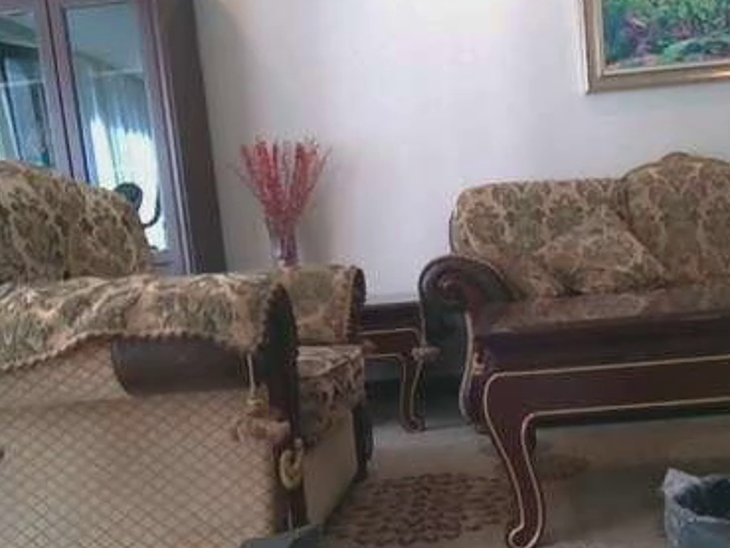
### whats closer to the camera point (529, 16) or point (262, 456)
Point (262, 456)

### which one is more distant point (626, 182) or point (240, 343)
Point (626, 182)

### How far is point (394, 368) from where the picture was taken?
3.61 m

### Give me the direct distance from point (394, 368) to point (262, 456).
2.11 m

### Work out how far point (365, 349) is from the camera's viewpoint.
2.71 m

### How far is point (465, 444) from me, looking through this camera?
2.67 m

